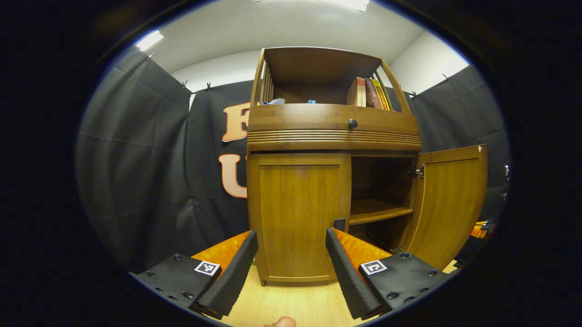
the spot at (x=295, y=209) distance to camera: 378 millimeters
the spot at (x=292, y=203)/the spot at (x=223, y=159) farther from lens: The spot at (x=223, y=159)
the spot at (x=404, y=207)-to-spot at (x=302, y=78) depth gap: 332 millimeters
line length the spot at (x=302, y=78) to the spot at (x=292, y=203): 812 millimeters
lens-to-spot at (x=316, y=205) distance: 379 millimeters
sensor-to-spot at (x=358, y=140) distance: 370 millimeters
